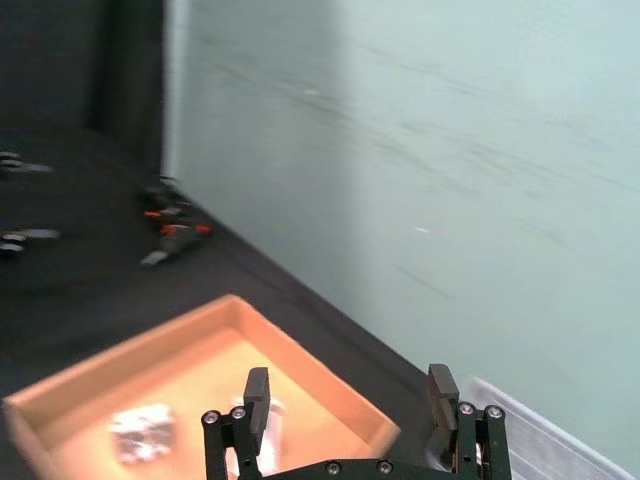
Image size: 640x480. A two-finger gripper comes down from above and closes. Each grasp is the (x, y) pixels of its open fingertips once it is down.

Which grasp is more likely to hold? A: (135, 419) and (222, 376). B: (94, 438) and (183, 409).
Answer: B

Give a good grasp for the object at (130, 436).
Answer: [[79, 437], [197, 410]]

